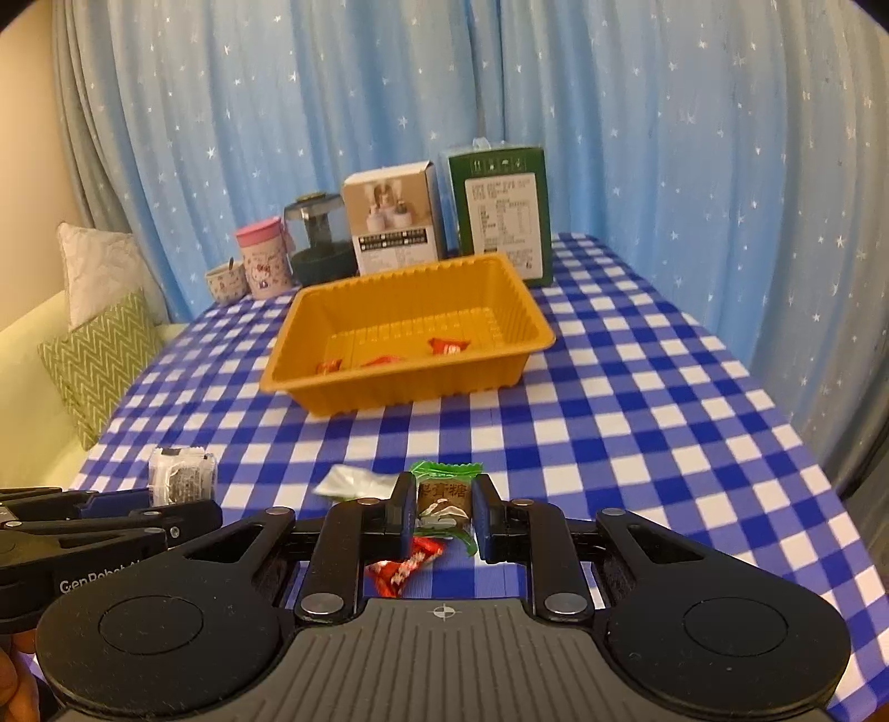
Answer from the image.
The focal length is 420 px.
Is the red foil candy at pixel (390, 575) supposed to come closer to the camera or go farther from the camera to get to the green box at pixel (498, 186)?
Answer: Farther
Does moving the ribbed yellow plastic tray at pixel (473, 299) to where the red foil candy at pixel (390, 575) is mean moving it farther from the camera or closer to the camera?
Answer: Closer
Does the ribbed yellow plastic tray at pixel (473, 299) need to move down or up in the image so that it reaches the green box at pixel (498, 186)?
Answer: Up
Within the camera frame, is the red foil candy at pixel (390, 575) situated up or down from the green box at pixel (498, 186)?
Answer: Down
